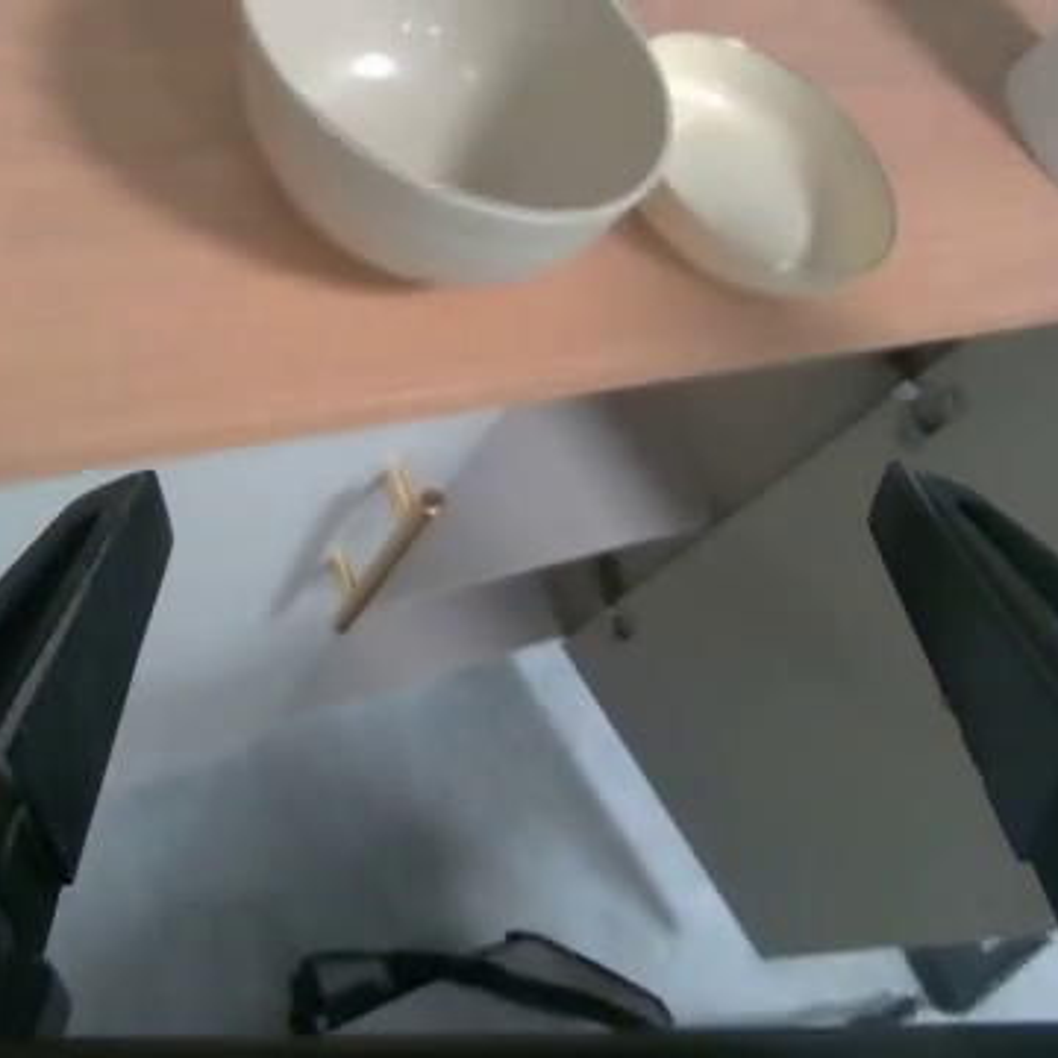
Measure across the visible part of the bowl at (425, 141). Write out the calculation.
Real size: about 12.8 cm
Edges: (260, 141), (665, 141)
Size in the image = 665 - 260 = 405 px
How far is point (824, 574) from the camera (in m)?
0.752
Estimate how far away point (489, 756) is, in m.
1.112
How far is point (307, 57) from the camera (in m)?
0.314
